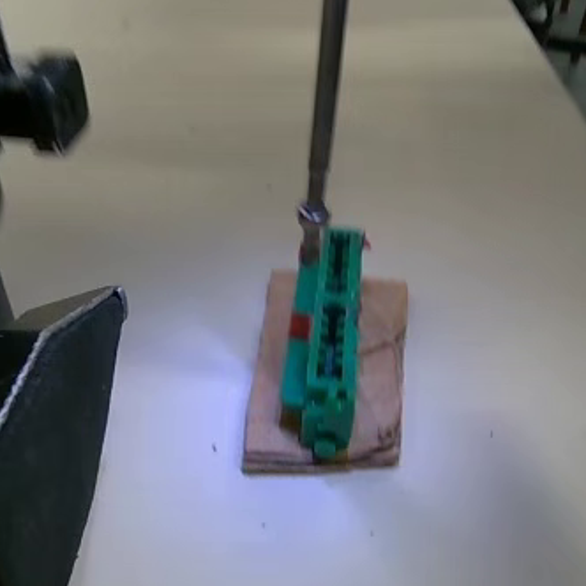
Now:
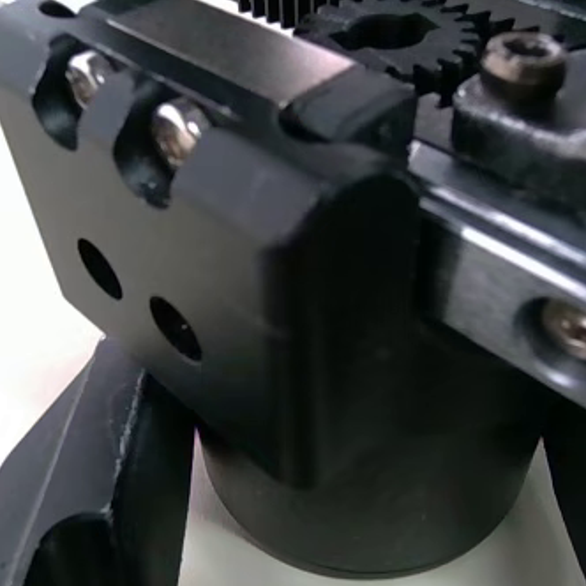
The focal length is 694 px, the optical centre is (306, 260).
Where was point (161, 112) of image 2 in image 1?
out of view
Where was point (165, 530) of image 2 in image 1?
on the gripper
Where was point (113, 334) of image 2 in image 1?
out of view
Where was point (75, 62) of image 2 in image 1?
out of view
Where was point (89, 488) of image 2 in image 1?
on the gripper
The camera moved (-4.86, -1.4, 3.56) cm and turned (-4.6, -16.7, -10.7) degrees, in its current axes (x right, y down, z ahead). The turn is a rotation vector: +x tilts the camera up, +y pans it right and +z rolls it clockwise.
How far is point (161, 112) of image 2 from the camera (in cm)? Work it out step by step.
Same point in image 1: out of view, so can't triangulate
Depth by eye ≈ 5.1 cm
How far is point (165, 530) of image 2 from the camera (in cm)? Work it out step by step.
Same point in image 1: it moves with the camera, so can't triangulate
Depth by eye ≈ 7.0 cm
